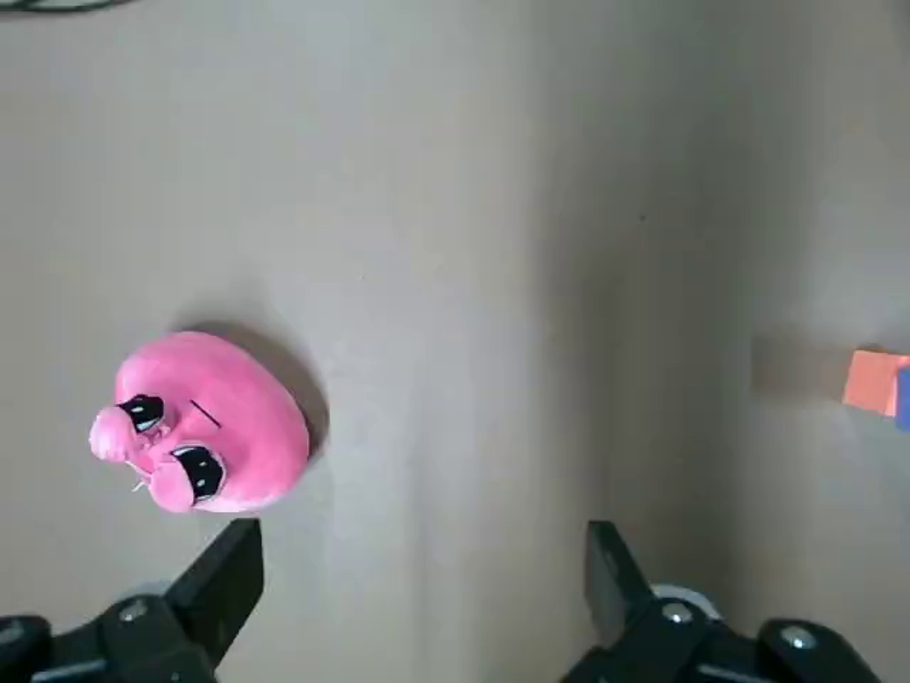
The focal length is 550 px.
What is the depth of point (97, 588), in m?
0.637
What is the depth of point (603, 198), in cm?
57.9
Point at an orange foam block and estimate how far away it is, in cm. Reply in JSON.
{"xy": [870, 390], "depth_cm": 56.2}
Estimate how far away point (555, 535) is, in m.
0.624
